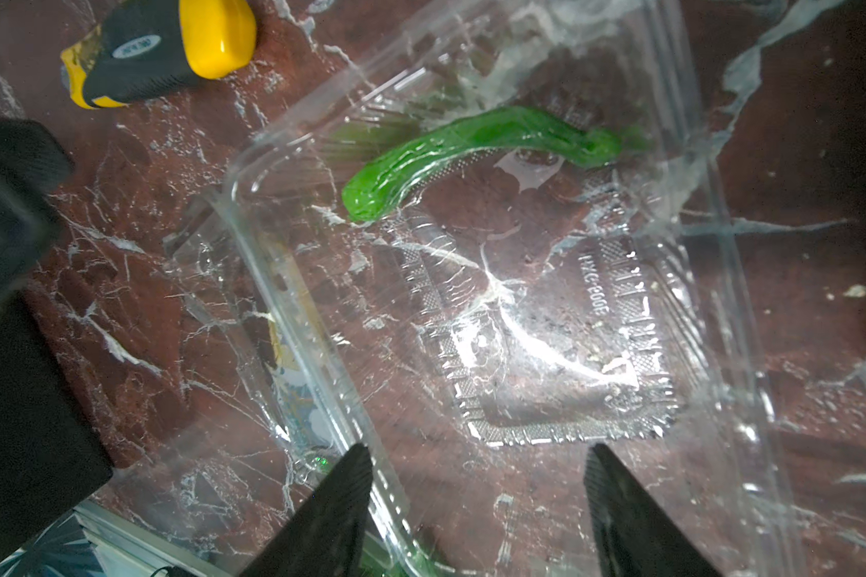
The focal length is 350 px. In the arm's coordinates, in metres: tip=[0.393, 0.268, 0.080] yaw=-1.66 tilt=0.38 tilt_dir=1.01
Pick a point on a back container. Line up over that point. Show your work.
Back container: at (496, 327)
Going straight down, the gripper lands at: (527, 342)
Offset right in the picture ~ -0.014 m
Offset up in the picture ~ 0.004 m
Picture right, in the arm's axes = (cos(yaw), sin(yaw)) = (cos(-1.66), sin(-1.66)) = (-0.089, -0.996)
Picture up, in the arm's axes = (-sin(yaw), cos(yaw)) = (0.996, -0.089)
Move = offset right * picture right + offset up * picture up = -0.014 * (-0.089, -0.996) + 0.004 * (0.996, -0.089) = (0.005, 0.014) m
Goal = tip + move = (0.393, 0.268) + (0.005, 0.014) = (0.398, 0.282) m
Length of the move = sqrt(0.005**2 + 0.014**2) = 0.015 m
Lined up before the move (within 0.02 m)? 0.015 < 0.02, so yes
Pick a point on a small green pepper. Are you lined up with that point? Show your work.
Small green pepper: at (507, 126)
Going straight down, the gripper lands at: (527, 342)
Offset right in the picture ~ -0.009 m
Offset up in the picture ~ 0.083 m
Picture right, in the arm's axes = (cos(yaw), sin(yaw)) = (cos(-1.66), sin(-1.66)) = (-0.089, -0.996)
Picture up, in the arm's axes = (-sin(yaw), cos(yaw)) = (0.996, -0.089)
Move = offset right * picture right + offset up * picture up = -0.009 * (-0.089, -0.996) + 0.083 * (0.996, -0.089) = (0.083, 0.002) m
Goal = tip + move = (0.393, 0.268) + (0.083, 0.002) = (0.476, 0.270) m
Length of the move = sqrt(0.083**2 + 0.002**2) = 0.083 m
Lined up (within 0.02 m)? 0.083 >= 0.02, so no
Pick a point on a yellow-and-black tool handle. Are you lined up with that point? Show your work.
Yellow-and-black tool handle: at (175, 37)
Going straight down, the gripper lands at: (527, 342)
Offset right in the picture ~ -0.148 m
Offset up in the picture ~ 0.117 m
Picture right, in the arm's axes = (cos(yaw), sin(yaw)) = (cos(-1.66), sin(-1.66)) = (-0.089, -0.996)
Picture up, in the arm's axes = (-sin(yaw), cos(yaw)) = (0.996, -0.089)
Move = offset right * picture right + offset up * picture up = -0.148 * (-0.089, -0.996) + 0.117 * (0.996, -0.089) = (0.130, 0.137) m
Goal = tip + move = (0.393, 0.268) + (0.130, 0.137) = (0.523, 0.405) m
Length of the move = sqrt(0.130**2 + 0.137**2) = 0.189 m
Lined up (within 0.02 m)? 0.189 >= 0.02, so no
